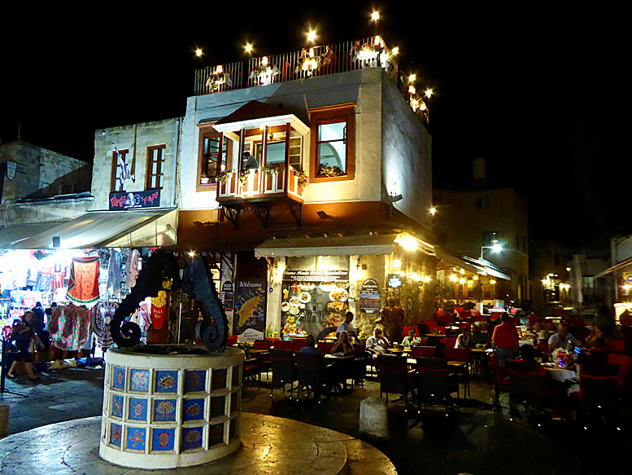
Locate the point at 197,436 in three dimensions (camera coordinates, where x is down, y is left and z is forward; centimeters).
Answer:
(227, 136, 550)

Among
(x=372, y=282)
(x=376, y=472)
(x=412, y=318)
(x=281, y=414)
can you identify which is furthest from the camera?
(x=412, y=318)

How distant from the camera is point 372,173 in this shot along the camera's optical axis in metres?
15.3

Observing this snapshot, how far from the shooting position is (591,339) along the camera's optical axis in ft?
36.3

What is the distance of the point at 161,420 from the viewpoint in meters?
5.36

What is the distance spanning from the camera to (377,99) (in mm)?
15428

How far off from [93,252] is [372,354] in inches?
382

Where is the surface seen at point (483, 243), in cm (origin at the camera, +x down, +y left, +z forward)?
(44, -1317, 3771)

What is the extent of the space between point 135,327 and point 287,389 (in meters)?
5.67

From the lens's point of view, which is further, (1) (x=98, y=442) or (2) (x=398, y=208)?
(2) (x=398, y=208)

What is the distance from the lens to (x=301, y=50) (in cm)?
1705

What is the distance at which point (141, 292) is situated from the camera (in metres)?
6.88

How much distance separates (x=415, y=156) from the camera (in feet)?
63.8

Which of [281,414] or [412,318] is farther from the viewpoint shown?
[412,318]

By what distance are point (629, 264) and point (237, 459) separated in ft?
74.5

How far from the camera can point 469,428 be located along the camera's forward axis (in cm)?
820

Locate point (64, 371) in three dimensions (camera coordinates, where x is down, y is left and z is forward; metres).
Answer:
(3.65, 6.88, 13.15)

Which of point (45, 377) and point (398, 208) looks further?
point (398, 208)

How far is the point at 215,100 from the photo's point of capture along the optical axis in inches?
692

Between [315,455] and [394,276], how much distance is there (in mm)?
9761

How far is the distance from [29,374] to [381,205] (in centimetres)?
1078

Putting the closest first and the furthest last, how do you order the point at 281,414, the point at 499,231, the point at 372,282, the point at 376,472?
the point at 376,472 → the point at 281,414 → the point at 372,282 → the point at 499,231

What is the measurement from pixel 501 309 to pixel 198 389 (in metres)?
26.0
